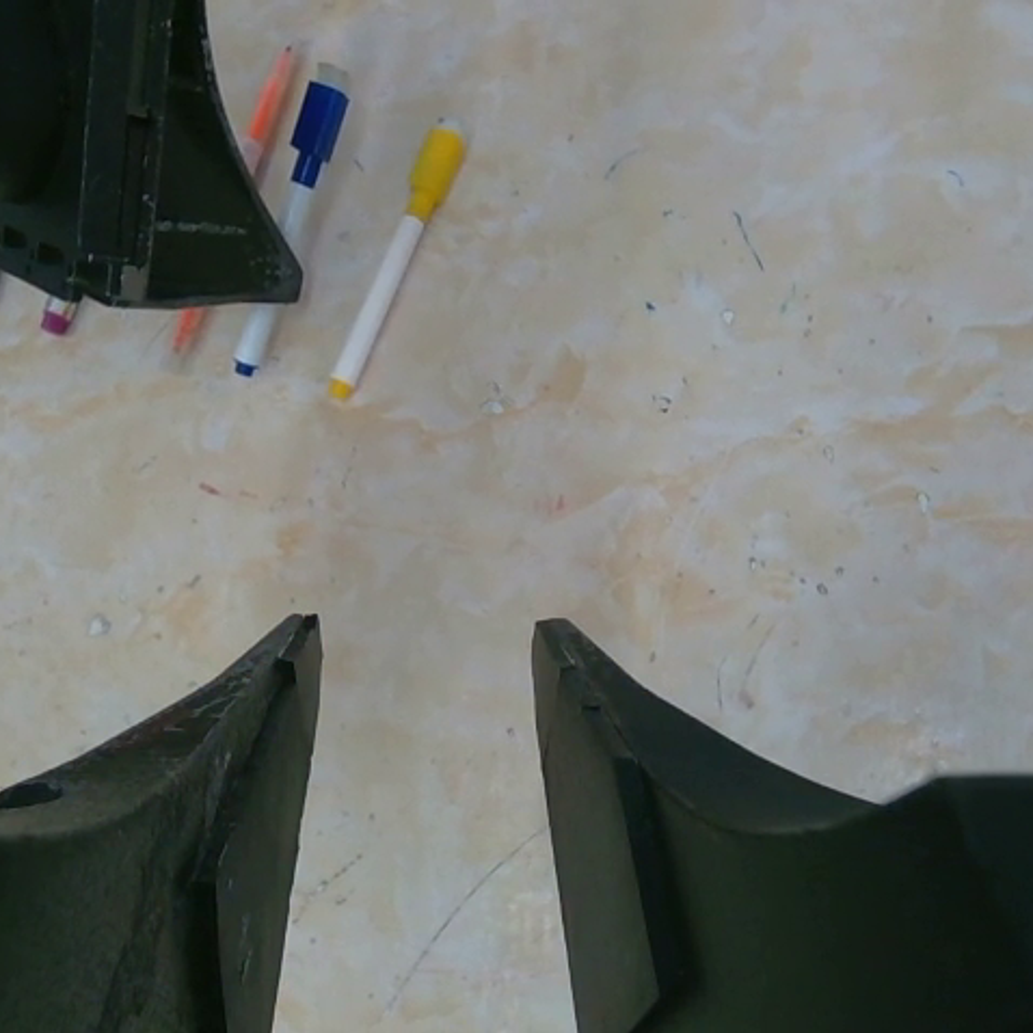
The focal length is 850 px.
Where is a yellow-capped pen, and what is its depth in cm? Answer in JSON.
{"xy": [441, 152], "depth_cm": 31.1}
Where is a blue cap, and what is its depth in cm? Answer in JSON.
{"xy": [327, 96], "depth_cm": 31.7}
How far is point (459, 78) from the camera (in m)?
0.331
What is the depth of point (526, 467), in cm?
28.8
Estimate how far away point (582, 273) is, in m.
0.298
